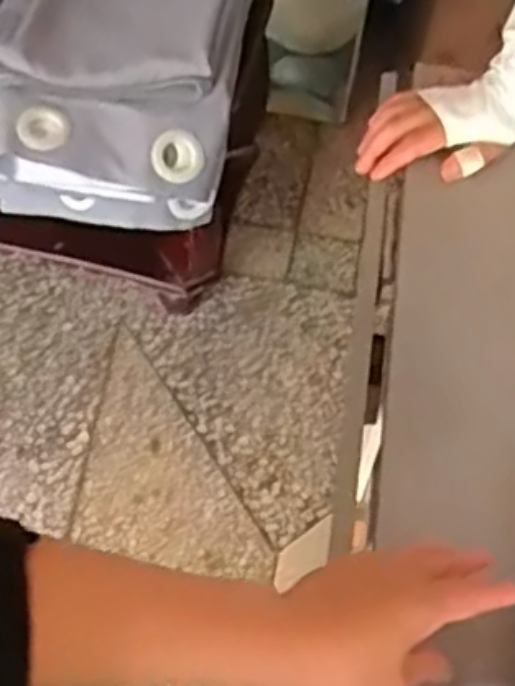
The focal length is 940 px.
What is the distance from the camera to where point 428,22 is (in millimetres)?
2279

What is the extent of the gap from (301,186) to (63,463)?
0.838 m

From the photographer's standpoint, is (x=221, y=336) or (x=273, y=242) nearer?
(x=221, y=336)

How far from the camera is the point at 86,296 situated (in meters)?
1.839

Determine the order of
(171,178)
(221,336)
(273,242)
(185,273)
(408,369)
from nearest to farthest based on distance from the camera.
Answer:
(408,369), (171,178), (185,273), (221,336), (273,242)

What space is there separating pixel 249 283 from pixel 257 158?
330 millimetres

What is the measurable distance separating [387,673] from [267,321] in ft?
4.466

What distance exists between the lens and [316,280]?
1947 mm

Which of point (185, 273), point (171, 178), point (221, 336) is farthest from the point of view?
point (221, 336)

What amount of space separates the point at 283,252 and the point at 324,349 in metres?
0.283

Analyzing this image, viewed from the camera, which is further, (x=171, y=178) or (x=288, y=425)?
(x=288, y=425)

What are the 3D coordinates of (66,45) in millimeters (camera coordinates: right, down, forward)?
(-280, -437, 1398)

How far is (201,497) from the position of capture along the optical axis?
1598 mm

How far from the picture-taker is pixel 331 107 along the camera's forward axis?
2.312 m

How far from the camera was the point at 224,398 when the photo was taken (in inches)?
67.63

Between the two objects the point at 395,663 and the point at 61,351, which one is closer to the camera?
the point at 395,663

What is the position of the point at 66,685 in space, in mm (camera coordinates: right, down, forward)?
(-86, 155, 422)

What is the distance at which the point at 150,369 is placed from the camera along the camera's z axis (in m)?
1.759

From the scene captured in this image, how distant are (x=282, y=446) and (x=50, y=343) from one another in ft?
1.583

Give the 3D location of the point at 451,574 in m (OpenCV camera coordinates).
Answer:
(0.113, 0.135, 0.547)

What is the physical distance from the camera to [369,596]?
509mm

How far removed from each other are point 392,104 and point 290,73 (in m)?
1.293

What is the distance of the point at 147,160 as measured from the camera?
4.308 feet
